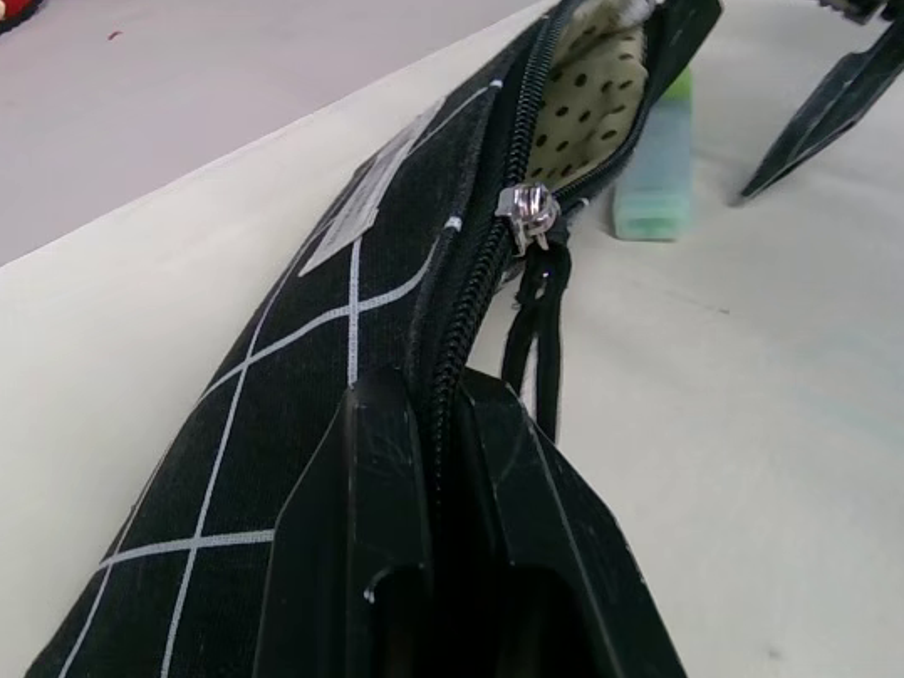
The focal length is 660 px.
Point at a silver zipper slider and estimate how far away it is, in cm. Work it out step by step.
Location: (529, 205)
Opposite edges: (514, 187), (548, 245)
Apparent span = √((548 − 514)² + (245 − 187)²) = 67 px
Real span ≈ 1.0 cm
Depth = focal length × real span ÷ apparent span = 660 × 1.0 ÷ 67 = 9.9 cm
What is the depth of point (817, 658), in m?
0.14
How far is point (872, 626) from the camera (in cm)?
14.4
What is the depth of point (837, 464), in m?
0.17
